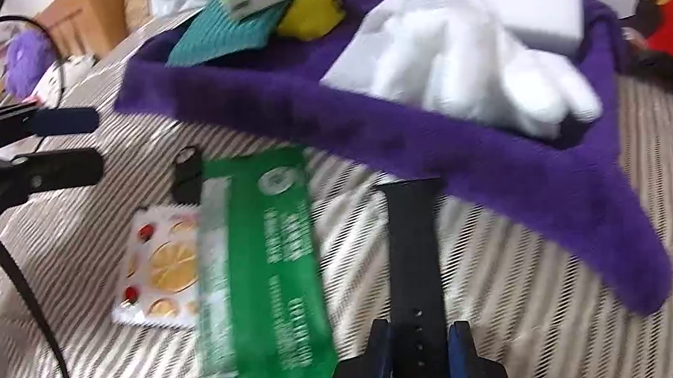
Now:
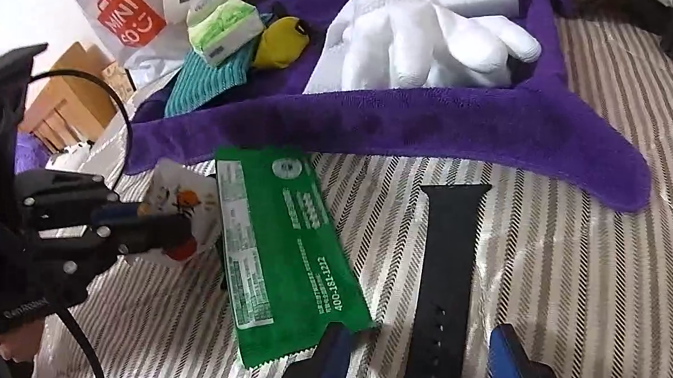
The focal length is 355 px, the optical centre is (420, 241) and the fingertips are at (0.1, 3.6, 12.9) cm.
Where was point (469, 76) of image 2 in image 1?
[516, 119]
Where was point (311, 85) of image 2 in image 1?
[334, 73]
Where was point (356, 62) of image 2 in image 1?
[394, 65]
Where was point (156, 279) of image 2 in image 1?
[113, 251]
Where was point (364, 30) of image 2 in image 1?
[413, 29]
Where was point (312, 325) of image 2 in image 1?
out of view
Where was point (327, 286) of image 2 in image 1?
[296, 337]
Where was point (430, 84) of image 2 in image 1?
[472, 117]
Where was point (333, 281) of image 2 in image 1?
[305, 329]
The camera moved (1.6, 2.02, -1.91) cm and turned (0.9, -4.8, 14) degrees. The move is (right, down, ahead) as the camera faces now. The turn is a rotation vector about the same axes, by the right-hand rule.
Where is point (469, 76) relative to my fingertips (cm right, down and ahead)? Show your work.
In image 1: (516, 119)
Lens distortion: large, but it has little effect on this depth
Corrected for the turn = (516, 119) rotated by (-0.9, 4.8, -14) degrees = (515, 99)
Shift in x = 515 − 469 = 46 px
Pixels from centre = 515 − 420 = 95 px
Depth = (focal length × move right − pixels from centre × move ahead) / shift = (355 × 1.6 − 95 × (-1.91)) / 46 = (568 − (-181.45)) / 46 = 749.45 / 46 = 16.3 cm
Right of the camera ≈ 2.5 cm
Down from the camera ≈ -8.3 cm
Offset = (right, down, depth) − fingertips = (2.5, -8.3, 16.3) − (0.1, 3.6, 12.9) = (2.4, -11.9, 3.4) cm
Between the fingers? no
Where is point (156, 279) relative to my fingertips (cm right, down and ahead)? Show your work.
In image 1: (113, 251)
Lens distortion: too large to triangulate
Depth by eye ≈ 17.4 cm
Right of the camera ≈ -16.4 cm
Down from the camera ≈ 2.3 cm
Offset = (right, down, depth) − fingertips = (-16.4, 2.3, 17.4) − (0.1, 3.6, 12.9) = (-16.5, -1.3, 4.5) cm
Between the fingers? no
